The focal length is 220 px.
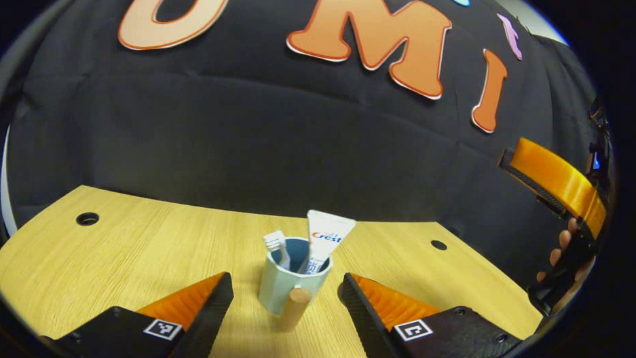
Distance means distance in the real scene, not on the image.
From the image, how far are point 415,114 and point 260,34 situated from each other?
0.409 meters

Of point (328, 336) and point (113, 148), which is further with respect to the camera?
point (113, 148)

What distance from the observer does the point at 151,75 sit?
0.307 metres

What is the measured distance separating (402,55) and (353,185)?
0.387 metres

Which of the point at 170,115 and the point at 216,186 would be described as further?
the point at 216,186

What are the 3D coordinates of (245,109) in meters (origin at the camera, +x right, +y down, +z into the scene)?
(-0.143, -0.162, 0.401)

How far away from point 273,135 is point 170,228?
0.323 meters

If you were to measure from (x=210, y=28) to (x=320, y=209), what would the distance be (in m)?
0.559

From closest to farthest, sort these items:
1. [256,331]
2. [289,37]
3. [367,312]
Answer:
[367,312] < [256,331] < [289,37]

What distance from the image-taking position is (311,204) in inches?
21.87

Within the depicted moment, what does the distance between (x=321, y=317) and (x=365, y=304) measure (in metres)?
0.242

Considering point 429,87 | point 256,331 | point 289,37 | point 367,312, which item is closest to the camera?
point 367,312

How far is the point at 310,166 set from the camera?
0.500 m

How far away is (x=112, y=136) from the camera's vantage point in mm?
336

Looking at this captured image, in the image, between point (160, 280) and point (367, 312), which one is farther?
point (160, 280)

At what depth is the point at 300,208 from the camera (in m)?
0.557

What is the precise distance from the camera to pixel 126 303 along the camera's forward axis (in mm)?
167

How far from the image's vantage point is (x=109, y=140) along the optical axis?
0.337m

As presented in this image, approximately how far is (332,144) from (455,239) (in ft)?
2.003

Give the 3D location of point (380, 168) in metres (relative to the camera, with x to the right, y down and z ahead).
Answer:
(0.162, -0.030, 0.546)

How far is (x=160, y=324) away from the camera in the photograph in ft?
0.178

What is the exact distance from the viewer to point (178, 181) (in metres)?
0.442

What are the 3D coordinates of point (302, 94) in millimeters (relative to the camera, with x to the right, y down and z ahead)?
(-27, -196, 411)
